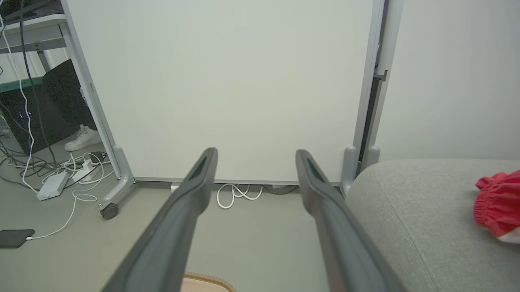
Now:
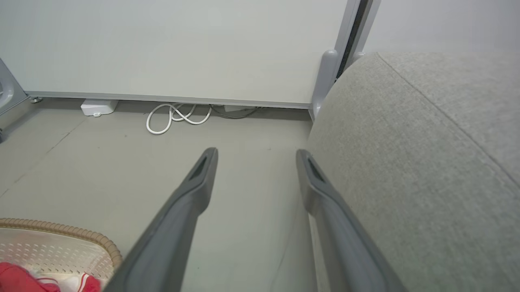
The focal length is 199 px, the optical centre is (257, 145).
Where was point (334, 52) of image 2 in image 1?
[353, 147]
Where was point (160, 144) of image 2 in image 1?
[228, 217]
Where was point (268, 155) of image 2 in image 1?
[310, 225]
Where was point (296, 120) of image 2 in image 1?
hidden
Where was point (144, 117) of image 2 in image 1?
[214, 194]
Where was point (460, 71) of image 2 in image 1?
[409, 191]
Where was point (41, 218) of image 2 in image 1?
hidden
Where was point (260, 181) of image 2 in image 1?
[306, 247]
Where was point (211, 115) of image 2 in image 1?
[263, 192]
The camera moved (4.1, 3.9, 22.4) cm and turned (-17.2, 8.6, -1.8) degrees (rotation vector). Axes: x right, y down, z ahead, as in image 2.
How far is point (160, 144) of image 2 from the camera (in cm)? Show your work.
Match in image 1: (228, 217)
Lens distortion: small
Without the rotation = (228, 217) rotated by (17.2, -8.6, 1.8) degrees = (198, 154)
Shift in x = 198 - 160 = 38 px
Pixels from centre = 198 - 257 = -59 px
Depth = (focal length × move right - pixels from centre × move ahead) / shift = (199 × 4.1 - (-59) × 22.4) / 38 = (815.9 - (-1321.6)) / 38 = 2137.5 / 38 = 56.2 cm
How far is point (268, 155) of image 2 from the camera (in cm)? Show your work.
Match in image 1: (310, 225)
Lens distortion: small
Without the rotation = (310, 225) rotated by (17.2, -8.6, 1.8) degrees = (275, 161)
Shift in x = 275 - 268 = 7 px, too small to triangulate
Depth ≈ 55.9 cm
